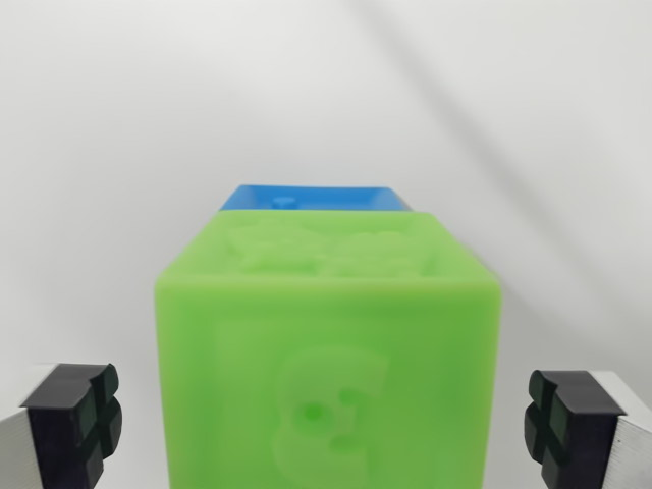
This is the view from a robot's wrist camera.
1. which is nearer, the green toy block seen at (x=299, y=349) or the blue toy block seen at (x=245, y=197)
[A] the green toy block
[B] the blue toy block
[A] the green toy block
